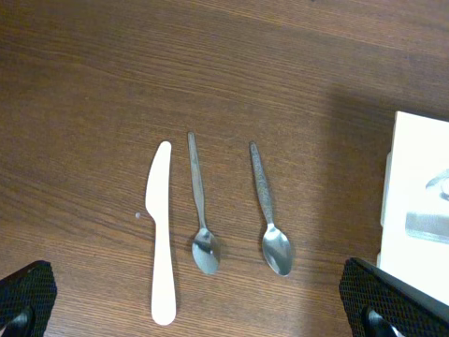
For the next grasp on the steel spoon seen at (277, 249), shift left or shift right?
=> right
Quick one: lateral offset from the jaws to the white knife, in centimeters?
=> left by 4.3
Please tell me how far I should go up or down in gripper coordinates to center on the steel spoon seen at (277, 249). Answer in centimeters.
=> down by 12.9
